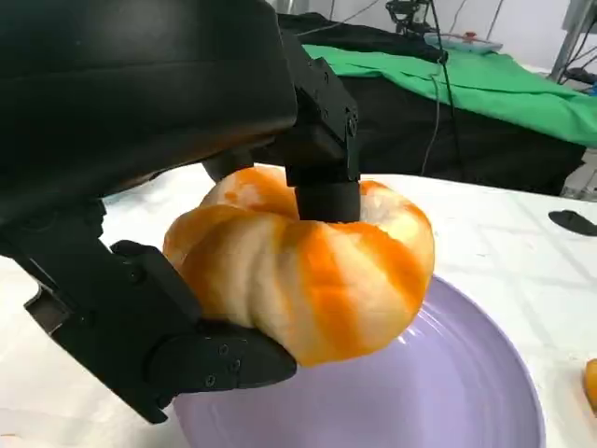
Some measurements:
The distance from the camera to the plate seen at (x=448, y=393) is 213 mm.
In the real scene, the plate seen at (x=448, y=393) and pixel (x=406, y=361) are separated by 29 mm, point to point.
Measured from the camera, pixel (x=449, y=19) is 1733 mm away.
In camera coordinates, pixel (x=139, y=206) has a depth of 356 mm.
